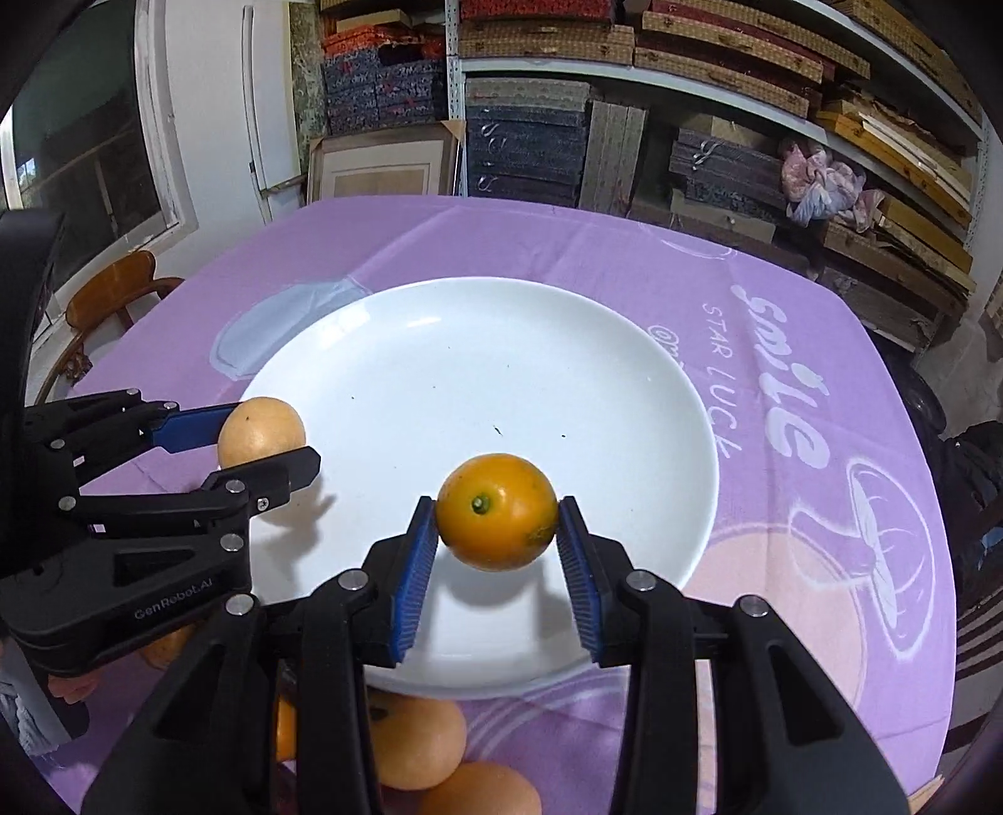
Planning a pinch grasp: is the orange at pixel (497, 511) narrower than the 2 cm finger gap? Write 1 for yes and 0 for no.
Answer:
0
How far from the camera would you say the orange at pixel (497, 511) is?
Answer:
Approximately 10.3 cm.
